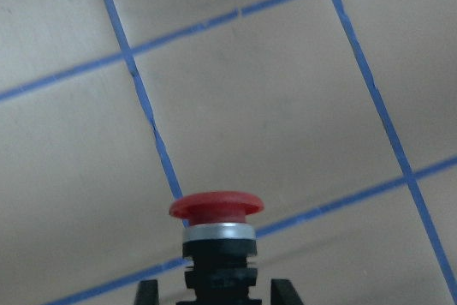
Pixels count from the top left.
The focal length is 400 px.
the red cap long side - 3.7 cm.
width (the red cap) - 1.1 cm.
